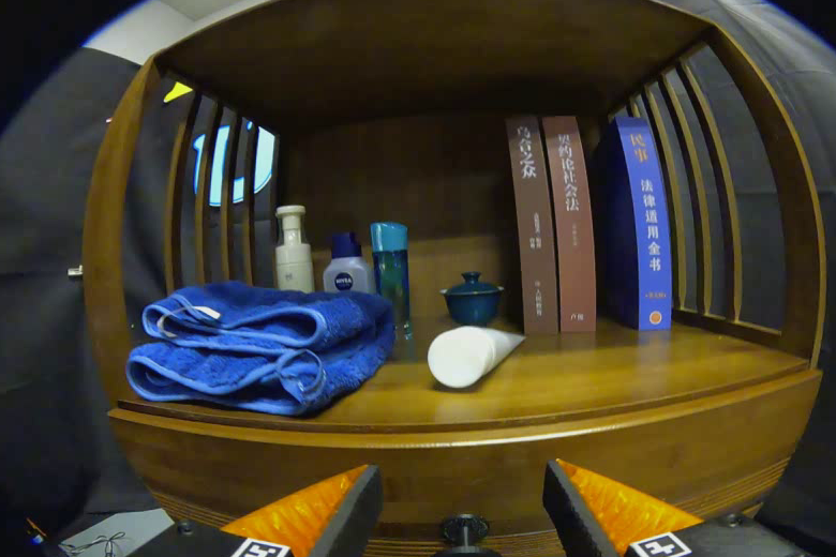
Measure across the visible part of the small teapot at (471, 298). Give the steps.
Real span ≈ 6.4 cm
Edges: (443, 296), (500, 300)
Span in pixels = sqrt((500 - 443)^2 + (300 - 296)^2) = 57 px
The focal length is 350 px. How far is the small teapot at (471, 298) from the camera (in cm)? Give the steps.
Depth = focal length * real span / span in pixels = 350 * 6.4 / 57 = 39.3 cm
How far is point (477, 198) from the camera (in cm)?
47.1
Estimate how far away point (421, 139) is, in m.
0.45
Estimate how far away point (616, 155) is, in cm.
31.3
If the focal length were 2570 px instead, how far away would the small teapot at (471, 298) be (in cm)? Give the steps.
Depth = focal length * real span / span in pixels = 2570 * 6.4 / 57 = 288.6 cm
